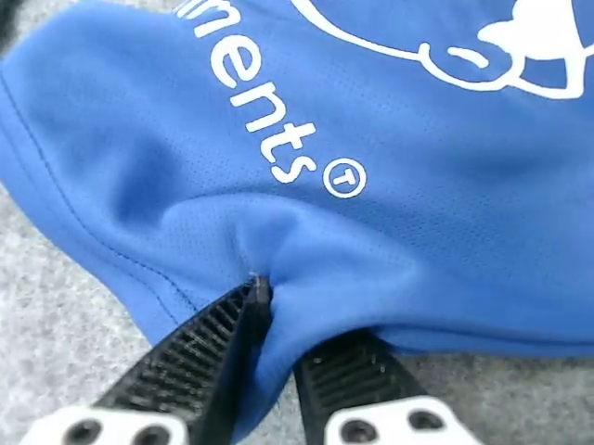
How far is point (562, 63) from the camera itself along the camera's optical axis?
118mm

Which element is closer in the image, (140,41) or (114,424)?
(114,424)

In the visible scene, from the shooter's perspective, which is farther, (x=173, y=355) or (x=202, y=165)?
(x=202, y=165)

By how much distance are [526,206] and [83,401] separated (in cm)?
14.4

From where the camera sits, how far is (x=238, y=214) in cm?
12.2

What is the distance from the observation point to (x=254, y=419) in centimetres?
11.1

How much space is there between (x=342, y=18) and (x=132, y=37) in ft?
0.209

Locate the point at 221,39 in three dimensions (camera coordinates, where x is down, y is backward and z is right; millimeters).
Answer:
(-54, -129, -20)

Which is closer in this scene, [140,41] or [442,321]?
[442,321]

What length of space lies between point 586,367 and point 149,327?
0.409 feet

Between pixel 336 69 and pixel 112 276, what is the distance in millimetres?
91

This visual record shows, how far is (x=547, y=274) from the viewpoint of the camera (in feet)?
0.368

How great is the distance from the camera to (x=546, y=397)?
12.0 cm

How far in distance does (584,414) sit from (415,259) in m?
0.067

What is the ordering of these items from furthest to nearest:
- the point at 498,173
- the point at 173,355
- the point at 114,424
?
the point at 498,173, the point at 173,355, the point at 114,424

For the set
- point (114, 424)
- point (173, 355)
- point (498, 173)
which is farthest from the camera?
point (498, 173)

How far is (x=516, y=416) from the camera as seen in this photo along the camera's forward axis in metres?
0.121

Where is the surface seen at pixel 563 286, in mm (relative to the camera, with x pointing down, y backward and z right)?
(18, -111, 72)

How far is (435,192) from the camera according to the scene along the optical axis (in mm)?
118

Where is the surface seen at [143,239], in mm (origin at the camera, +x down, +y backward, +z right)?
(6, -124, -42)

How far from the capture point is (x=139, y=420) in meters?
0.072

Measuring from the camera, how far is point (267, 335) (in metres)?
0.113

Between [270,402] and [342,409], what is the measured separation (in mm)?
37
